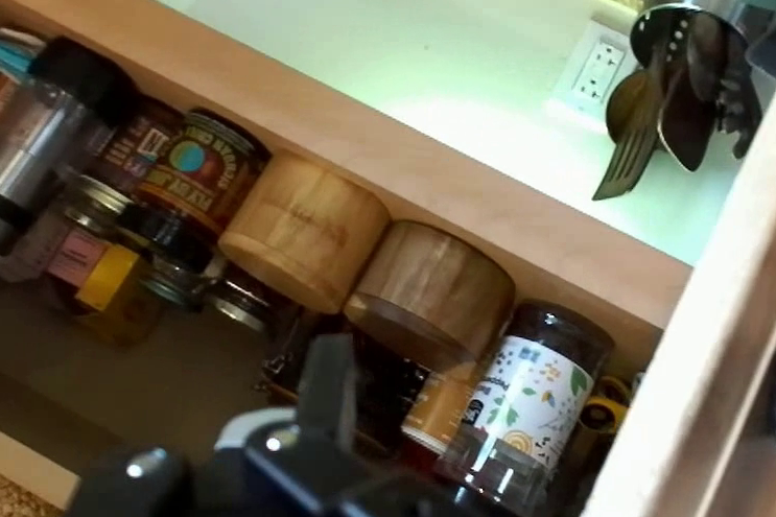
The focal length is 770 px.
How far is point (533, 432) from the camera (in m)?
0.470
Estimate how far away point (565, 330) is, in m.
0.486
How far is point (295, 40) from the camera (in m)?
0.809
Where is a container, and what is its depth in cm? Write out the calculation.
Location: (302, 236)
Edge pixels: (247, 198), (363, 264)
Size in pixels = √((363 − 247)² + (264 − 198)²) = 133 px
Physical size ≈ 8.1 cm
Distance = focal length × physical size / size in pixels = 770 × 8.1 / 133 = 46.9 cm
